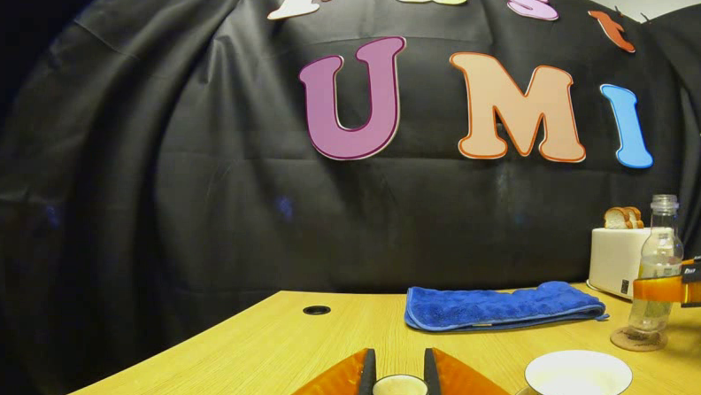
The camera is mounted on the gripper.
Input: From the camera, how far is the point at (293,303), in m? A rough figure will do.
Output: The point at (293,303) appears at a camera distance of 0.56 m.
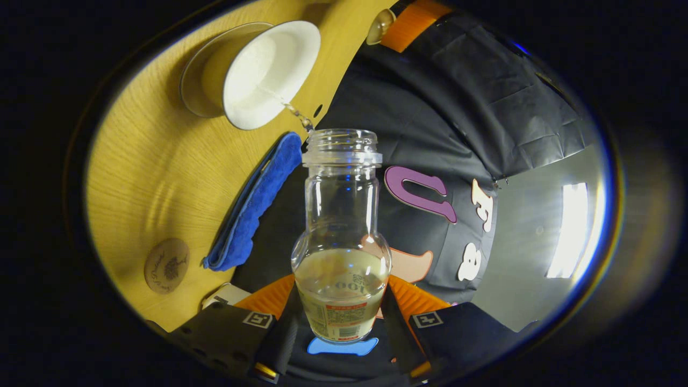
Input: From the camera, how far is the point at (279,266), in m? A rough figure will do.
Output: The point at (279,266) appears at a camera distance of 0.45 m.
